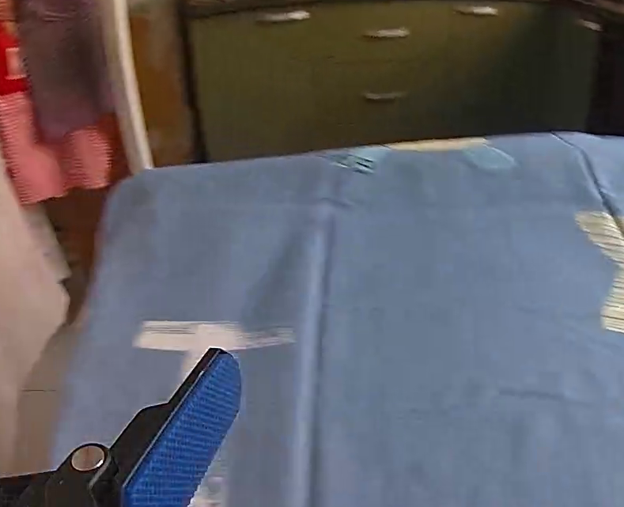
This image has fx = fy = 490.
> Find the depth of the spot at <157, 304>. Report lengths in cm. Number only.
37.4
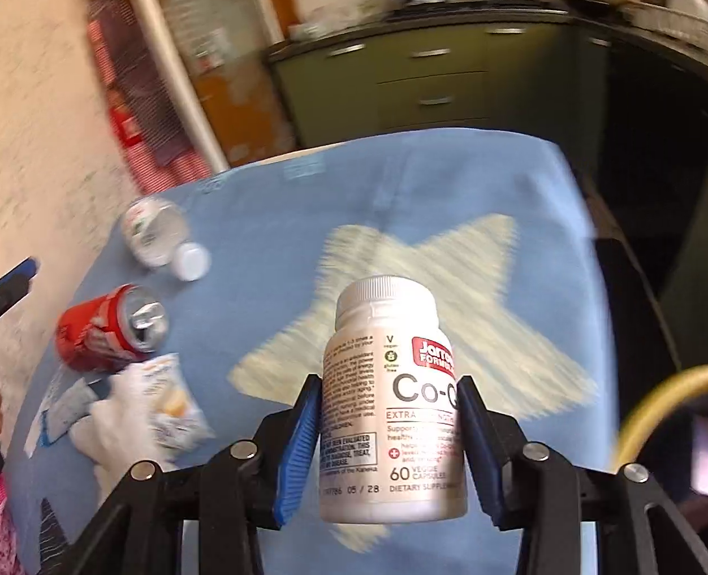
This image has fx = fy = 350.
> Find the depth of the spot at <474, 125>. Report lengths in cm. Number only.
132.5
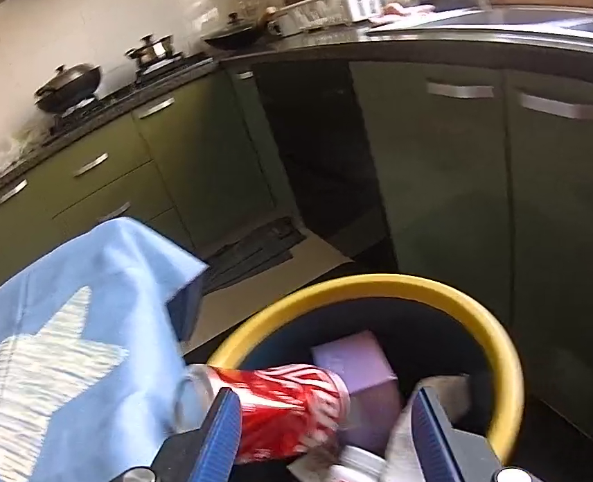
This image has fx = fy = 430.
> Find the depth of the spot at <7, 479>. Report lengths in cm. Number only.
22.2
